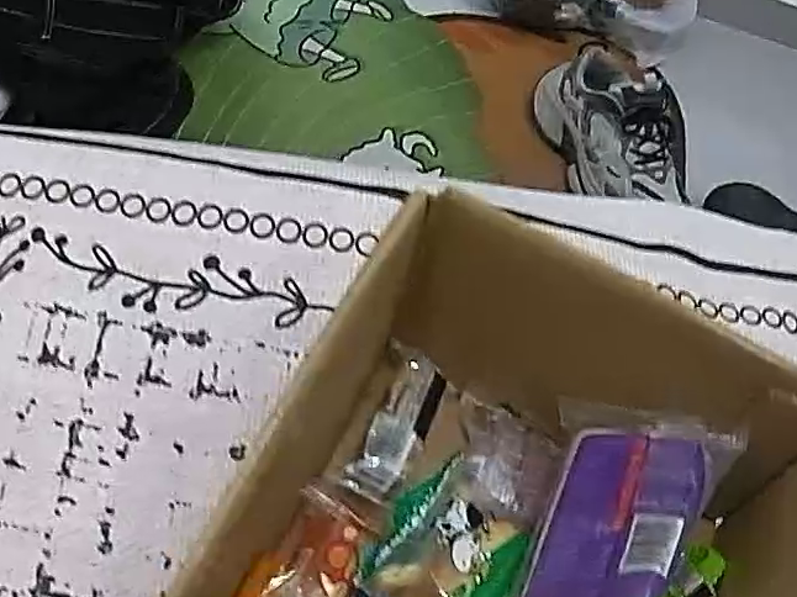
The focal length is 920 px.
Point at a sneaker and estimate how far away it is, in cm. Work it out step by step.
Pixel: (613, 116)
Endpoints: (537, 127), (683, 121)
Span in the image = sqrt((683 - 537)^2 + (127 - 121)^2) = 146 px
Real span: about 17.1 cm
Depth = focal length * real span / span in the image = 920 * 17.1 / 146 = 107.8 cm
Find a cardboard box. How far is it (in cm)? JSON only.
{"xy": [523, 322], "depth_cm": 29.7}
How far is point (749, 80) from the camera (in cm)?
129.2
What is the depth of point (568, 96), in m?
1.018
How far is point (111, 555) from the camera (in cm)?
28.0
